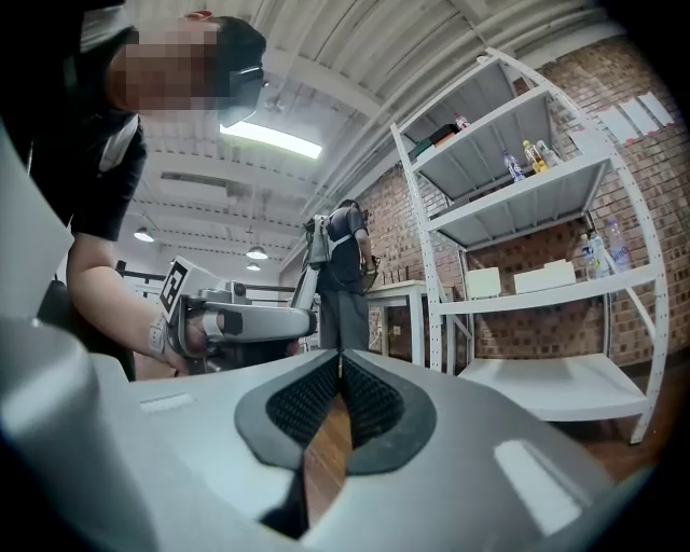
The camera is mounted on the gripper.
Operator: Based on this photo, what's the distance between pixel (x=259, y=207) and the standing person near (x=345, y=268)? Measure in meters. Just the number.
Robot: 3.38
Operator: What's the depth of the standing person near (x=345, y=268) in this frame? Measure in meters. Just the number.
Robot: 1.01
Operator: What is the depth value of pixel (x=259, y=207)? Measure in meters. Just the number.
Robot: 3.36
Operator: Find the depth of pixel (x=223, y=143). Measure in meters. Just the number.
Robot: 1.73
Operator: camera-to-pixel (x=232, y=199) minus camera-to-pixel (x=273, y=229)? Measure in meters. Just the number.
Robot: -1.38
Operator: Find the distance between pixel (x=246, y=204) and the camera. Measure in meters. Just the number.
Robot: 3.04
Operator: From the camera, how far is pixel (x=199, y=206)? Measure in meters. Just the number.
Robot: 2.91
